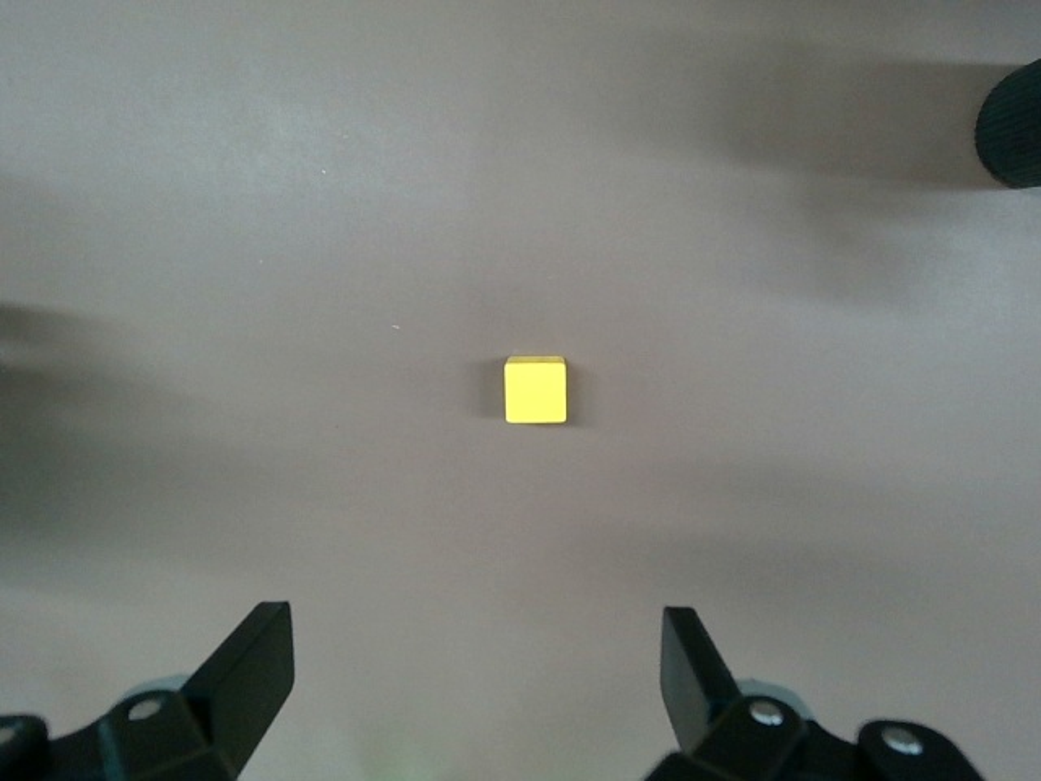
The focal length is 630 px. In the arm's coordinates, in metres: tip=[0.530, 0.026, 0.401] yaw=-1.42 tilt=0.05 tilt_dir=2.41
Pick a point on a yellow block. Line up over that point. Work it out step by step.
Yellow block: at (537, 378)
Going straight down, the gripper lands at: (525, 400)
Error right in the picture ~ 0.011 m
Error up in the picture ~ 0.019 m
Picture right, in the arm's axes = (cos(yaw), sin(yaw)) = (cos(-1.42), sin(-1.42)) = (0.150, -0.989)
Picture up, in the arm's axes = (-sin(yaw), cos(yaw)) = (0.989, 0.150)
Move = error right * picture right + error up * picture up = 0.011 * (0.150, -0.989) + 0.019 * (0.989, 0.150) = (0.020, -0.008) m
New position = tip + move = (0.530, 0.026) + (0.020, -0.008) = (0.550, 0.018) m
Distance to move = sqrt(0.020**2 + (-0.008)**2) = 0.022 m
Lined up already (within 0.02 m)? 0.022 >= 0.02, so no
